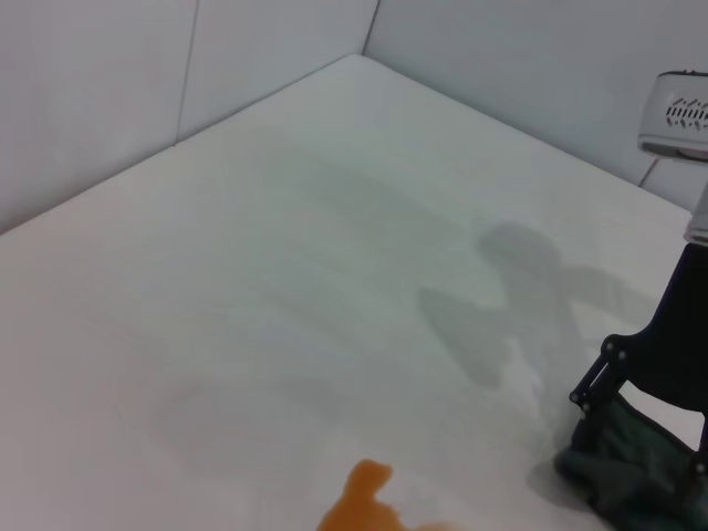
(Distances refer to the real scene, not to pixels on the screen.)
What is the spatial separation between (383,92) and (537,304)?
0.368 m

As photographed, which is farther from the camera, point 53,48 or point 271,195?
point 271,195

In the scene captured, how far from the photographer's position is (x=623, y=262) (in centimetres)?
67.8

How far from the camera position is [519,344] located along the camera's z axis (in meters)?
0.530

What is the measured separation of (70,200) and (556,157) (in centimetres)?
57.2

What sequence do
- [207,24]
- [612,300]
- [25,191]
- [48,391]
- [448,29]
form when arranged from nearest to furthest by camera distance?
[48,391], [25,191], [207,24], [612,300], [448,29]

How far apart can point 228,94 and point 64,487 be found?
1.346 feet

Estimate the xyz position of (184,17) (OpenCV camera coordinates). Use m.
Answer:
(-0.123, -0.190, 0.513)

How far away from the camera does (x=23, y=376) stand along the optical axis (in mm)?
379

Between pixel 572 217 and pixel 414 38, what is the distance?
0.319 meters

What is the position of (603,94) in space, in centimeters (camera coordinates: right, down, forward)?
(30.1, -20.5, 79.8)

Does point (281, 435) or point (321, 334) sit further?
point (321, 334)

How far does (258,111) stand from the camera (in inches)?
27.20

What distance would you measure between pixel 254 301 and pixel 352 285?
8.4cm

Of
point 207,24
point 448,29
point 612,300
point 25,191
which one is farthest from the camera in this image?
point 448,29

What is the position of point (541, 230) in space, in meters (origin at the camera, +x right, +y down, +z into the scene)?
(0.196, -0.039, 0.680)

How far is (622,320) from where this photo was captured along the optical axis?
1.969 feet

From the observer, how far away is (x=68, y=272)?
0.447m

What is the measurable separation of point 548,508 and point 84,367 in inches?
11.44

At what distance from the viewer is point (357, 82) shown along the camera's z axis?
2.704 ft

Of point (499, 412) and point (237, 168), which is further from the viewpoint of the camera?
point (237, 168)

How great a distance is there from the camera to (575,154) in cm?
85.0

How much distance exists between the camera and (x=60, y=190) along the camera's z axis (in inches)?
19.67
